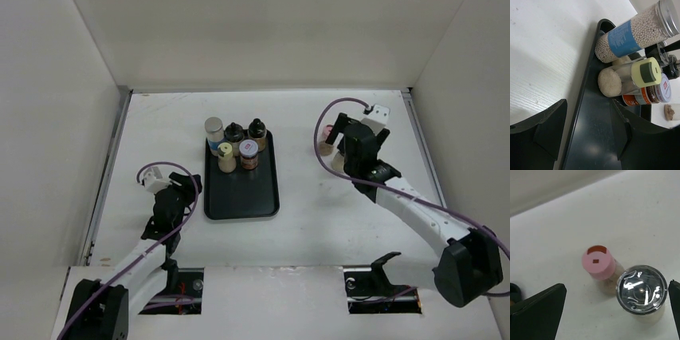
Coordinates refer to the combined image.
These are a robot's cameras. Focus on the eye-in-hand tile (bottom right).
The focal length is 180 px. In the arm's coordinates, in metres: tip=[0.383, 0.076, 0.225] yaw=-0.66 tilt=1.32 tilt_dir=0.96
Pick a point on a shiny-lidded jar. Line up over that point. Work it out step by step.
Shiny-lidded jar: at (641, 289)
Going straight down, the gripper lands at: (632, 306)
Error right in the image ~ 0.012 m
Error up in the image ~ 0.021 m
Image right, in the arm's axes = (cos(yaw), sin(yaw)) = (cos(-0.66), sin(-0.66)) = (0.790, -0.613)
Image up, in the arm's axes = (-sin(yaw), cos(yaw)) = (0.613, 0.790)
Move = error right * image right + error up * image up = 0.012 * (0.790, -0.613) + 0.021 * (0.613, 0.790) = (0.022, 0.009) m
Goal = tip + move = (0.383, 0.076) + (0.022, 0.009) = (0.405, 0.085) m
Distance to move = sqrt(0.022**2 + 0.009**2) = 0.024 m
Lined up before moving (within 0.02 m)? 0.024 >= 0.02, so no
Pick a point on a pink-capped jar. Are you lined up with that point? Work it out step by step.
Pink-capped jar: at (598, 262)
Going straight down, the gripper lands at: (632, 306)
Error right in the image ~ -0.052 m
Error up in the image ~ 0.072 m
Image right, in the arm's axes = (cos(yaw), sin(yaw)) = (cos(-0.66), sin(-0.66)) = (0.790, -0.613)
Image up, in the arm's axes = (-sin(yaw), cos(yaw)) = (0.613, 0.790)
Move = error right * image right + error up * image up = -0.052 * (0.790, -0.613) + 0.072 * (0.613, 0.790) = (0.003, 0.089) m
Goal = tip + move = (0.383, 0.076) + (0.003, 0.089) = (0.386, 0.165) m
Distance to move = sqrt(0.003**2 + 0.089**2) = 0.089 m
Lined up (within 0.02 m)? 0.089 >= 0.02, so no
